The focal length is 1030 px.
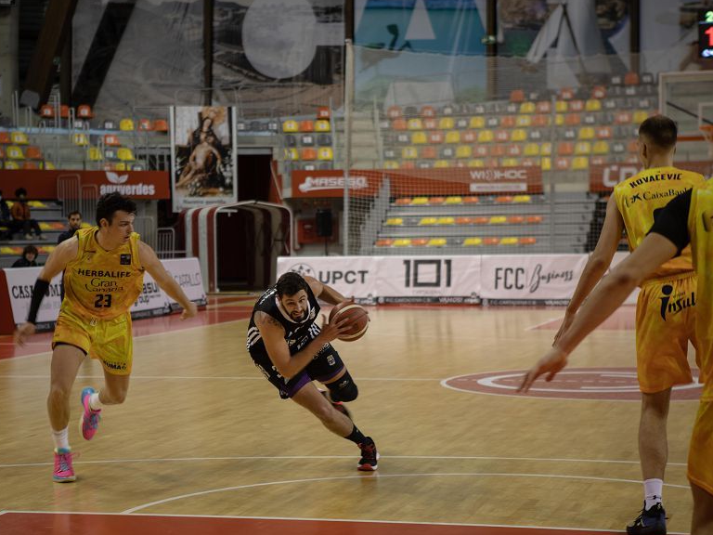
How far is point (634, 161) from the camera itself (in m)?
25.7

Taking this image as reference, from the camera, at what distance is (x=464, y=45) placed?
3590cm

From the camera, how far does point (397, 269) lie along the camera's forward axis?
75.8 ft

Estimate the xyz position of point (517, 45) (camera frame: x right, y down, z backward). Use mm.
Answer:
(5510, -7586, -35533)

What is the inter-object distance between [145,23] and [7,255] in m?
14.0

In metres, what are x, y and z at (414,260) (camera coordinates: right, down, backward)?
(1.30, -0.16, -23.16)

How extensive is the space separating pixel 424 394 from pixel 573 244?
52.6ft

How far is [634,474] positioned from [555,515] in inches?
48.6

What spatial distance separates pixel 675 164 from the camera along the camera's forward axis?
2165 centimetres

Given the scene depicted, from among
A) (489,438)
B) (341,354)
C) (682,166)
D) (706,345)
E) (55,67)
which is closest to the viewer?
(706,345)

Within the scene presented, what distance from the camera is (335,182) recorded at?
2977 cm

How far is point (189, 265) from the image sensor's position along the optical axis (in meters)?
22.8

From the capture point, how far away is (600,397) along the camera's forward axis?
9.82 m

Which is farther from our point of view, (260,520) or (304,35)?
(304,35)

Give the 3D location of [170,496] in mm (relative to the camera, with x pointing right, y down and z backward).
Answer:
(-1107, 1362, -6045)

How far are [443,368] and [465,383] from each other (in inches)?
53.0

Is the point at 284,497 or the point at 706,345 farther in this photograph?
the point at 284,497

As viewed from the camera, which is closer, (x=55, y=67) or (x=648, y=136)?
(x=648, y=136)

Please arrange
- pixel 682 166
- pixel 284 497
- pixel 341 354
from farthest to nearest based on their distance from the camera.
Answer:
1. pixel 682 166
2. pixel 341 354
3. pixel 284 497

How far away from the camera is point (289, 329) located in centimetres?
641

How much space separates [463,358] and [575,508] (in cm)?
775

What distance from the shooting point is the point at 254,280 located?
33012 mm

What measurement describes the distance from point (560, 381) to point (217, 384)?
12.3ft
